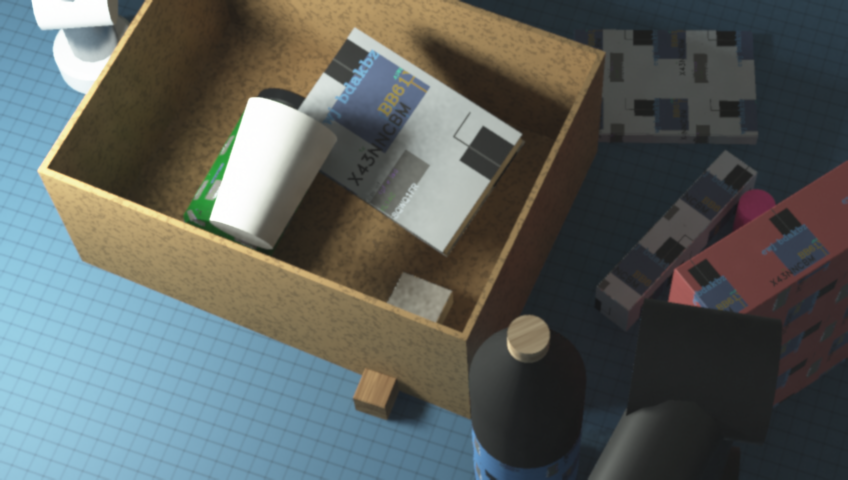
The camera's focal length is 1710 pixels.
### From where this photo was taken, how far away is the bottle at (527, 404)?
1.25 meters

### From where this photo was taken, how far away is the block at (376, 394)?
1.50 meters

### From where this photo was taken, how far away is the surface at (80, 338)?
1.57 meters

